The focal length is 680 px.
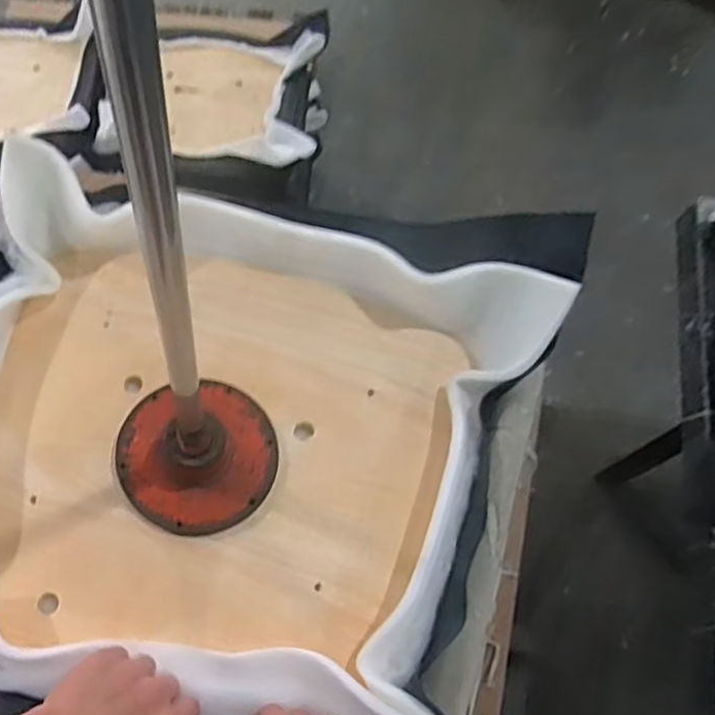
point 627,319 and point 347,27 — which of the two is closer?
point 627,319

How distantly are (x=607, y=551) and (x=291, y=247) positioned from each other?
4.949 feet

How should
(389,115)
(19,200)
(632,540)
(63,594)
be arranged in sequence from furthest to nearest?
(389,115) > (632,540) > (19,200) > (63,594)

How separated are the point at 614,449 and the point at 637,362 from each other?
26.2cm

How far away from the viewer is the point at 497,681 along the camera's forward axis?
2.030 feet

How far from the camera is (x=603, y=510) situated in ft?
6.41

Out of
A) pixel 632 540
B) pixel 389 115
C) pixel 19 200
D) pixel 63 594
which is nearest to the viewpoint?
pixel 63 594

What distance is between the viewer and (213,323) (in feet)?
2.16

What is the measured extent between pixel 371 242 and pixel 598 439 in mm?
1561

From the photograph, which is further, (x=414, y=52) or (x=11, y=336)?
(x=414, y=52)

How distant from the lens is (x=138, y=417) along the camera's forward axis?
60.7 centimetres

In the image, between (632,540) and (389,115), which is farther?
(389,115)

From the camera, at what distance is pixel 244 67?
1.76 m

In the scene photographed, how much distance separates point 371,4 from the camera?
103.64 inches

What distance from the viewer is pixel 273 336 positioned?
680 millimetres

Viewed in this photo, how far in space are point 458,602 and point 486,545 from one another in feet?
0.20

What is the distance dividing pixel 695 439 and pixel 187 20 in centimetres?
193.5

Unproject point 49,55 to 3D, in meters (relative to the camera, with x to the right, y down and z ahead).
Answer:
(-0.779, -0.747, 1.707)

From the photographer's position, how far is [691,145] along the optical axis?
231.2cm

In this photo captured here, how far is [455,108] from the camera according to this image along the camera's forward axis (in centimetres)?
253.3

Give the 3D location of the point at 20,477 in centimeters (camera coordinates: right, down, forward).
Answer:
(-31.5, 11.1, 57.9)

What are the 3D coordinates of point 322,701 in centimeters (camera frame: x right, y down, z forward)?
(-2.6, 26.3, 49.3)

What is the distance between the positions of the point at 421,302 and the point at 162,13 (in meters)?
2.06
